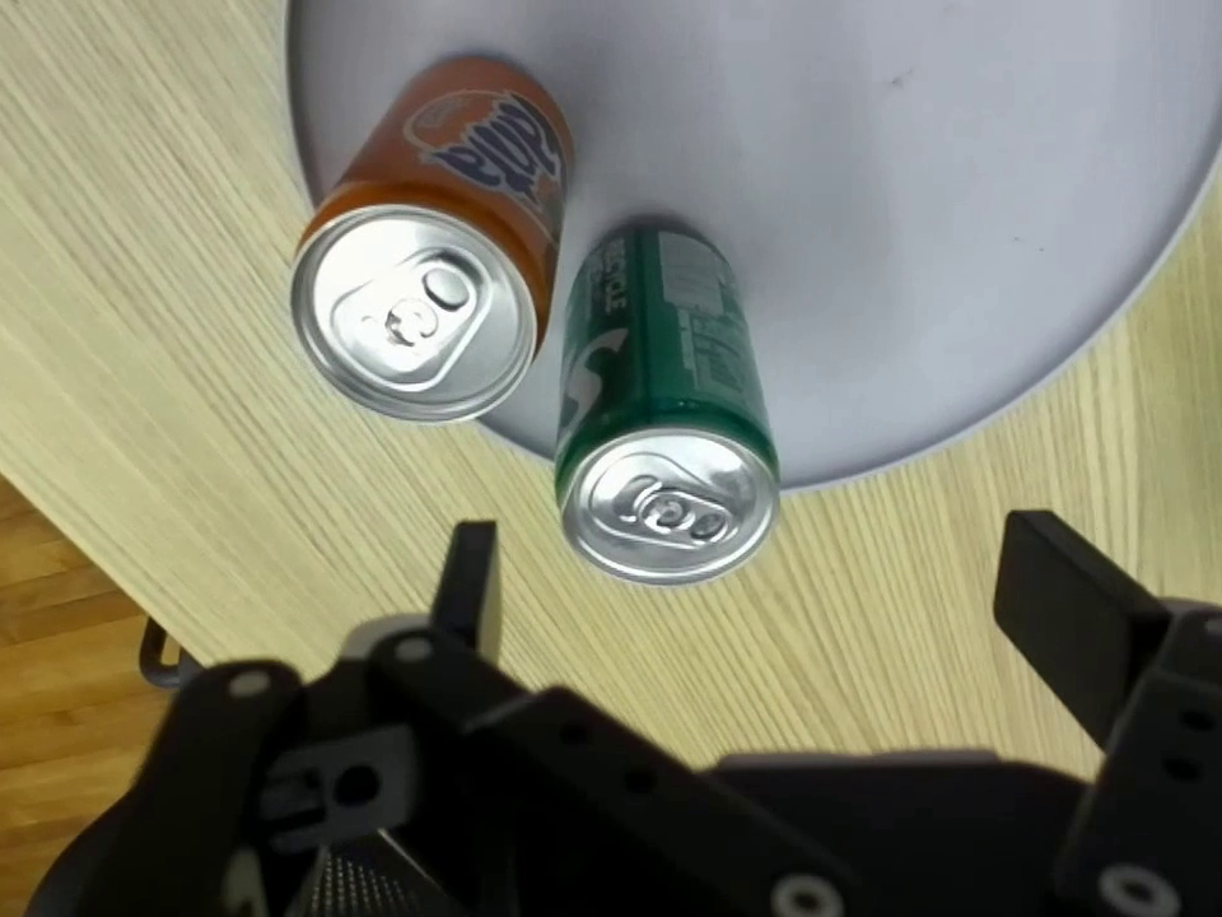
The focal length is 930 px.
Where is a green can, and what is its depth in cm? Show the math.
Location: (667, 357)
Edges: (560, 408), (762, 399)
Span in pixels = √((762 − 560)² + (408 − 399)²) = 202 px
Physical span ≈ 5.1 cm
Depth = focal length × physical span / span in pixels = 930 × 5.1 / 202 = 23.5 cm
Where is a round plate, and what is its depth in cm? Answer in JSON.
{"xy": [936, 217], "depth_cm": 28.9}
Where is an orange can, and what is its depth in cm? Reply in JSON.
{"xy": [446, 242], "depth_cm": 19.0}
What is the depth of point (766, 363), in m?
0.321
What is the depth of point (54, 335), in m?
0.329
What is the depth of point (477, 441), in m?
0.352
